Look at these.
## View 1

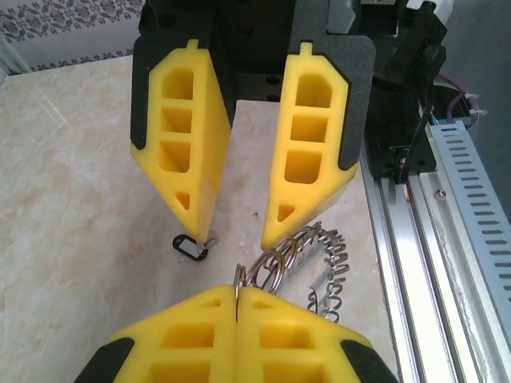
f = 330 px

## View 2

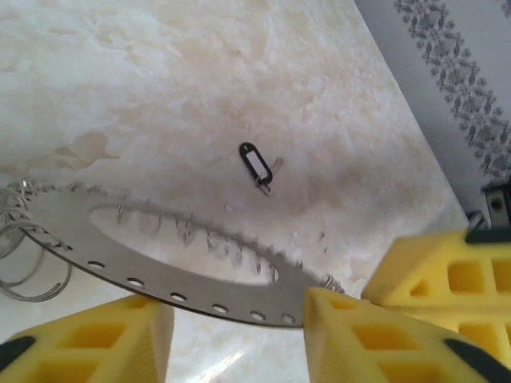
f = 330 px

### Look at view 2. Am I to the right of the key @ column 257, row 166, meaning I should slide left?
no

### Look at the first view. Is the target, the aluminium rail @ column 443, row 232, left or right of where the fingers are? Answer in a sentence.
Measured against the claw, the aluminium rail @ column 443, row 232 lies right.

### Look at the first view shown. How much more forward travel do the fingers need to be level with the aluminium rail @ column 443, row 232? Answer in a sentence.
Ignoring sideways offset, the aluminium rail @ column 443, row 232 is ahead of the fingertips along the approach axis by 0.216 metres.

